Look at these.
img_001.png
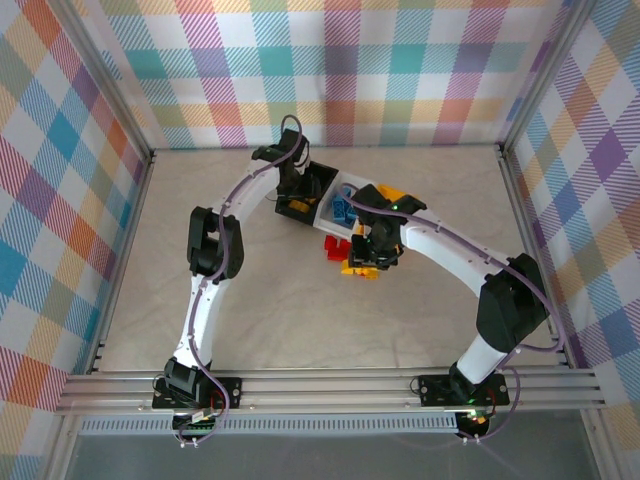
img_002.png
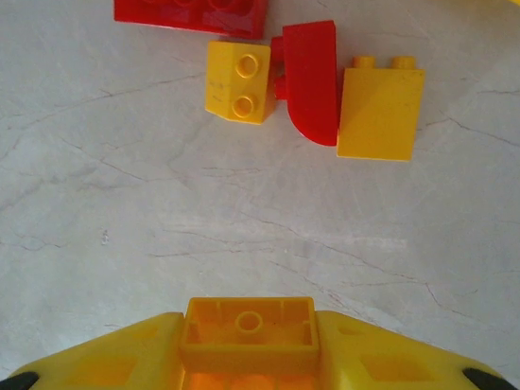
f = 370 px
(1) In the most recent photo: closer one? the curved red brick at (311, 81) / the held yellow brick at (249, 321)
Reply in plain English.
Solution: Of the curved red brick at (311, 81) and the held yellow brick at (249, 321), the one in front from the camera's view is the held yellow brick.
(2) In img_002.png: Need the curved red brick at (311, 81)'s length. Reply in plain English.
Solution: Tip to tip, the curved red brick at (311, 81) measures about 4.3 centimeters.
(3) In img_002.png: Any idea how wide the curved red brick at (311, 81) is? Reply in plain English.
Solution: The estimated width of the curved red brick at (311, 81) is 2.4 centimeters.
